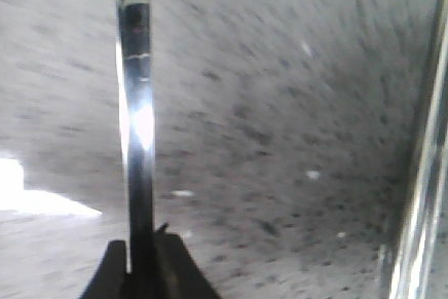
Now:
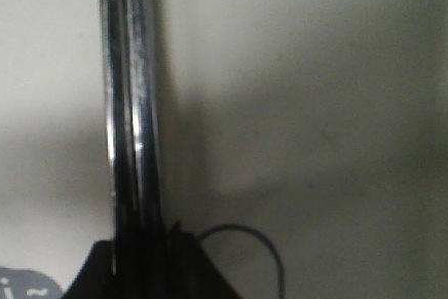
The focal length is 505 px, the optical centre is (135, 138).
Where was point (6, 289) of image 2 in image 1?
out of view
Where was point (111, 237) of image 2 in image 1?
on the gripper
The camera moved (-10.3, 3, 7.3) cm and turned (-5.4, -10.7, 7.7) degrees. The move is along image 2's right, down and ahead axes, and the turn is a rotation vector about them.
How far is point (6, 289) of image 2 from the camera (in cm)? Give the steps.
In image 1: out of view, so can't triangulate
Depth by eye ≈ 14.0 cm
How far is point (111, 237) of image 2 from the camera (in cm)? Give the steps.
In image 1: it moves with the camera, so can't triangulate
Depth by eye ≈ 12.9 cm
